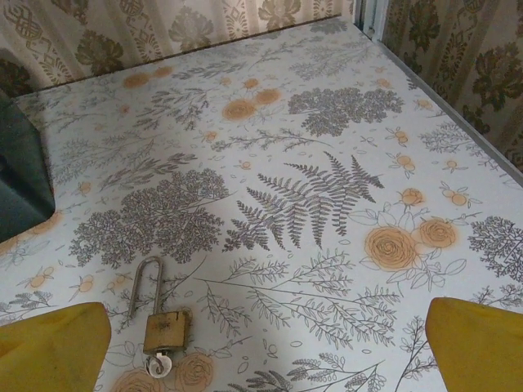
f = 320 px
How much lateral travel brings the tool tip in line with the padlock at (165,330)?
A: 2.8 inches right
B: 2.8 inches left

B

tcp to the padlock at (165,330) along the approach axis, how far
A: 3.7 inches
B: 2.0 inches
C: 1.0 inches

A

